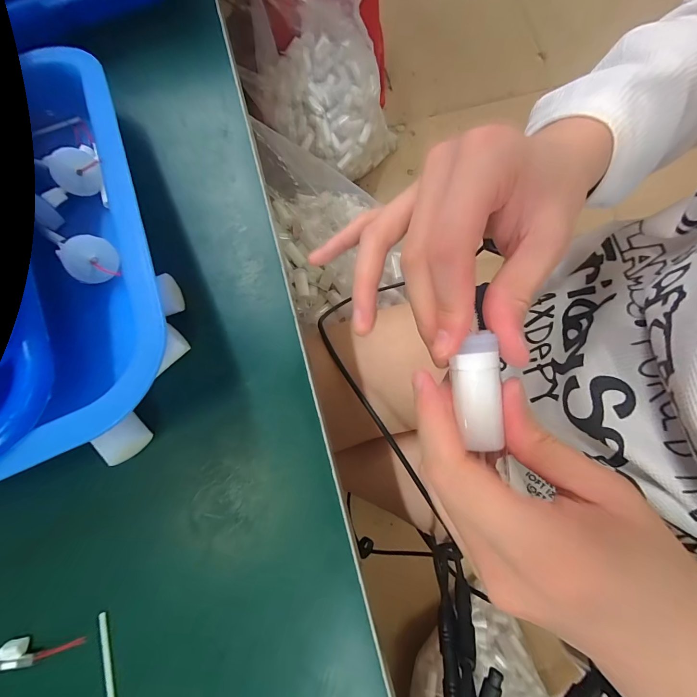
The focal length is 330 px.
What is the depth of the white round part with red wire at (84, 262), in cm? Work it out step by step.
Edges: (57, 257), (120, 258)
Real size ~ 2.9 cm
Apparent size = sqrt((120 - 57)**2 + (258 - 257)**2) = 63 px
Depth = focal length * real size / apparent size = 330 * 2.9 / 63 = 15.2 cm
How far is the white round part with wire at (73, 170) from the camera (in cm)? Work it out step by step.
Edges: (44, 164), (99, 164)
Real size ~ 2.8 cm
Apparent size = 99 - 44 = 55 px
Depth = focal length * real size / apparent size = 330 * 2.8 / 55 = 16.8 cm
